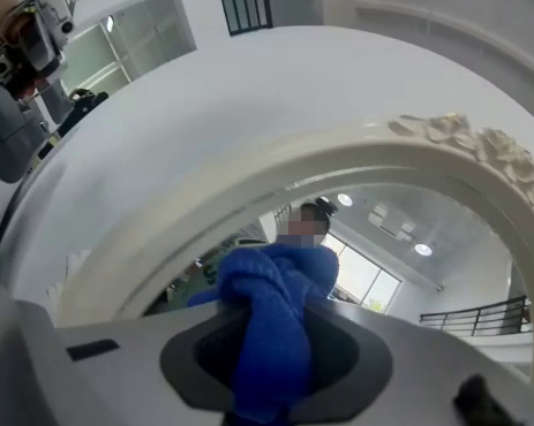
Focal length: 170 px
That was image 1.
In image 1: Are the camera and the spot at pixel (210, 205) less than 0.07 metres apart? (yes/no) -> no
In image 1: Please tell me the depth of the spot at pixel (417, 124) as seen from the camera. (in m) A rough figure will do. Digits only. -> 0.13
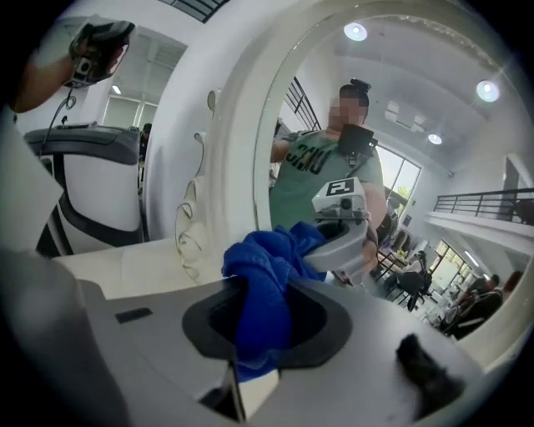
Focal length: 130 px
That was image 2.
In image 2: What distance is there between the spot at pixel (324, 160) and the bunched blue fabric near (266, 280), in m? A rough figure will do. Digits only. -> 0.60
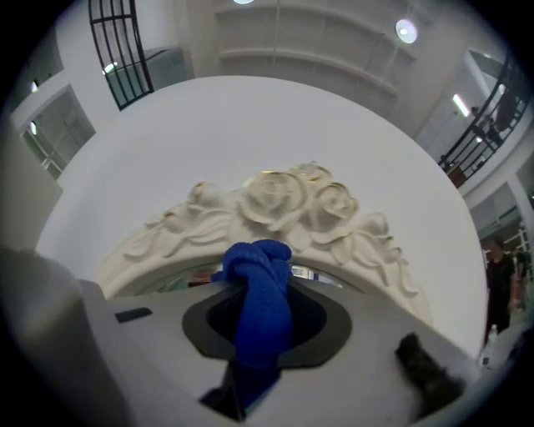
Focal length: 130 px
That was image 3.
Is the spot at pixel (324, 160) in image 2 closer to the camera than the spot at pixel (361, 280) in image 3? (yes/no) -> no
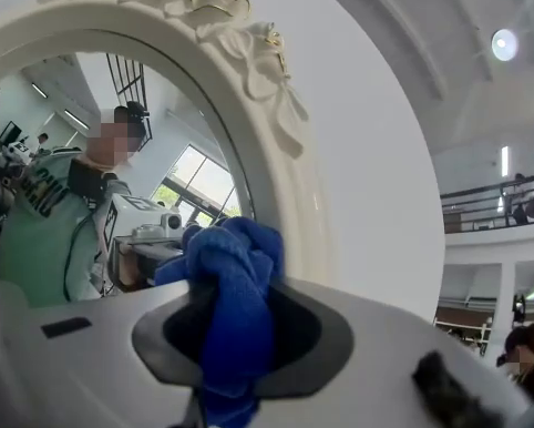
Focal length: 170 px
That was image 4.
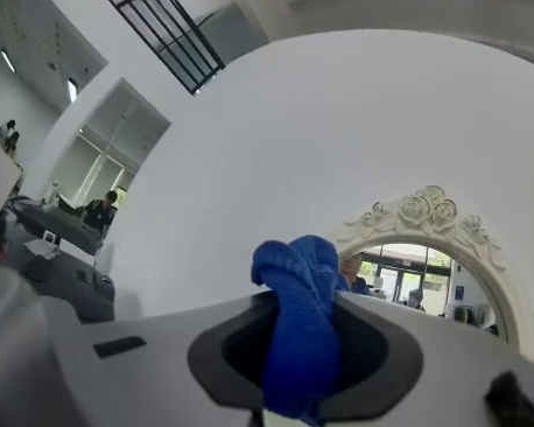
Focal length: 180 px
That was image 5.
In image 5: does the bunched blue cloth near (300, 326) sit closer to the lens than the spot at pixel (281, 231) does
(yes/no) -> yes
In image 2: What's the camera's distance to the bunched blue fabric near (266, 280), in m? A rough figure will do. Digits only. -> 0.08
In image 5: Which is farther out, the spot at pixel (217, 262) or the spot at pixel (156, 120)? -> spot at pixel (156, 120)
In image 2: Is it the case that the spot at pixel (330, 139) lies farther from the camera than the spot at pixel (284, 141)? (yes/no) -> no
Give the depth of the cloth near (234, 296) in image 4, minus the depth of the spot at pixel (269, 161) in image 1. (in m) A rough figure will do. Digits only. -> -0.06
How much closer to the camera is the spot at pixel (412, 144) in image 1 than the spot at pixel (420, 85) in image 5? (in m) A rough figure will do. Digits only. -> 0.23
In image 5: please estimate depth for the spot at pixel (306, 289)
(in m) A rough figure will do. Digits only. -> 0.09
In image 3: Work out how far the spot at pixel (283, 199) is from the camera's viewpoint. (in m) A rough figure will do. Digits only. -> 0.08
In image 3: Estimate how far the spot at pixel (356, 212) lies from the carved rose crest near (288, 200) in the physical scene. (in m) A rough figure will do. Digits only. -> 0.05
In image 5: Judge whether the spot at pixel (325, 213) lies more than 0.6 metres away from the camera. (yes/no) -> no
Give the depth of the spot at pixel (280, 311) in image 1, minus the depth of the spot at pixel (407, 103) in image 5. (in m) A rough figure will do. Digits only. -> -0.29
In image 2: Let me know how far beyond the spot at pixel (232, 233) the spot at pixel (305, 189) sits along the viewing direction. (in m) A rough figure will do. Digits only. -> 0.45
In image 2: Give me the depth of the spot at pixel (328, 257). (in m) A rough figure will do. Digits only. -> 0.13
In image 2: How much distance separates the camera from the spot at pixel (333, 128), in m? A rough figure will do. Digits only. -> 0.54
